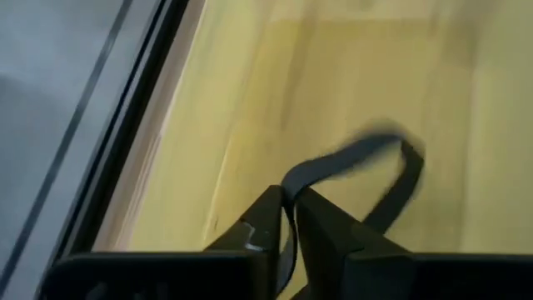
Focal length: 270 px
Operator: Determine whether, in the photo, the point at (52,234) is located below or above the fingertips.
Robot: Below
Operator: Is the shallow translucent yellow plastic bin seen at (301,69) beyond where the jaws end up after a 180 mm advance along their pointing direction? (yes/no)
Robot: No
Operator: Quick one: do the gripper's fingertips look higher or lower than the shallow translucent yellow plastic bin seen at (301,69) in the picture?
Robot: Lower
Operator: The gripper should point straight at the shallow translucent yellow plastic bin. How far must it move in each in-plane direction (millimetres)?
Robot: Right by 16 mm / up by 44 mm
